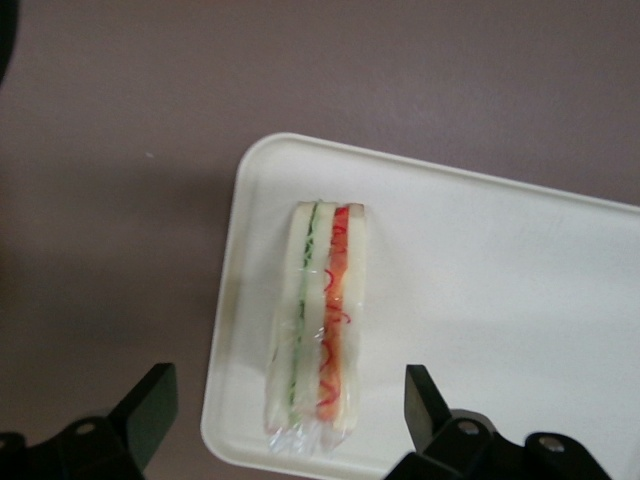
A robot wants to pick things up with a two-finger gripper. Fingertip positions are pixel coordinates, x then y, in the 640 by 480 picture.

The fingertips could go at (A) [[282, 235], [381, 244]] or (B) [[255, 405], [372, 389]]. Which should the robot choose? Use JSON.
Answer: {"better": "B", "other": "slips"}

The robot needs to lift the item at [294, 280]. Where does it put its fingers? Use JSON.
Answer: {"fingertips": [[252, 341], [378, 353]]}

